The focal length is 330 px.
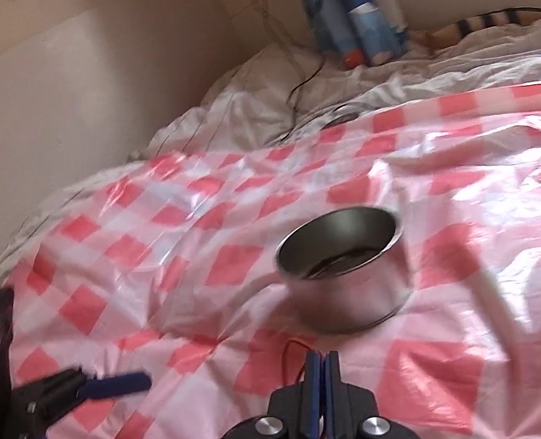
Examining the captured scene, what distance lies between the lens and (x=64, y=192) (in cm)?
54.2

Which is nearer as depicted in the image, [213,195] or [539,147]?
[539,147]

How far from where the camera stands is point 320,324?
0.731 ft

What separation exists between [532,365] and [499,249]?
9.2cm

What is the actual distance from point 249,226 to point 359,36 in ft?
2.097

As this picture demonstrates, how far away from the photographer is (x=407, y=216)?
28.6cm

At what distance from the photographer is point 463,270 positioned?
195 mm

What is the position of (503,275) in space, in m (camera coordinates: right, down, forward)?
(0.142, 0.029, 0.163)

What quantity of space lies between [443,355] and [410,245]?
0.397ft

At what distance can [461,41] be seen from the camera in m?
0.629

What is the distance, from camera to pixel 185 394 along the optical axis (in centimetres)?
23.9

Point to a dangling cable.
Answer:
(300,82)

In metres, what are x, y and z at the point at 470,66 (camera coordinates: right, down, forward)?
(0.392, -0.346, 0.548)

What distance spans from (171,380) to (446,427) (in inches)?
9.23

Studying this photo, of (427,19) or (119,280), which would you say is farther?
(427,19)

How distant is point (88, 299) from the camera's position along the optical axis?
15.16 inches

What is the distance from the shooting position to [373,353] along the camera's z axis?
178mm

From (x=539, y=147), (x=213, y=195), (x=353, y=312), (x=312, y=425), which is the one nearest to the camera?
(x=312, y=425)
